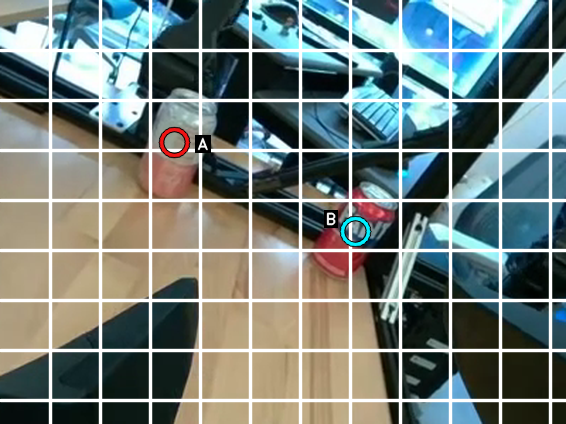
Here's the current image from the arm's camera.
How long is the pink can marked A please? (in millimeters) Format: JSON {"result_mm": 129}
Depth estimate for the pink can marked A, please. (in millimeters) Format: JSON {"result_mm": 514}
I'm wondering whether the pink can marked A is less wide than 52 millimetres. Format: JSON {"result": false}
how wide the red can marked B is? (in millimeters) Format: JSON {"result_mm": 60}
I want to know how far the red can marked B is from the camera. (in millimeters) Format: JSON {"result_mm": 562}
